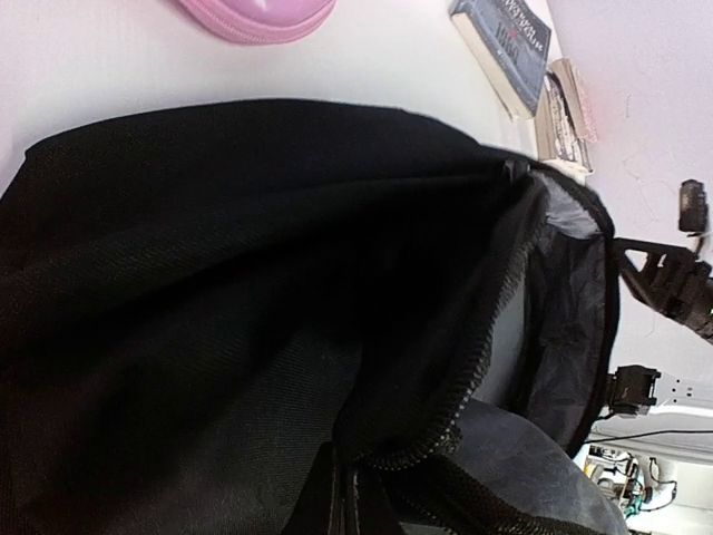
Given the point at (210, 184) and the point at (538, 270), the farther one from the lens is the point at (538, 270).
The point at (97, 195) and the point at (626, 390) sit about 70.6 cm from each other.
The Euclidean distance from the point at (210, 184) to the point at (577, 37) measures 80.2 cm.
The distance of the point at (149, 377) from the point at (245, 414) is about 4.3 cm.
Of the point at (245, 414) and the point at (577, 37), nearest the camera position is the point at (245, 414).
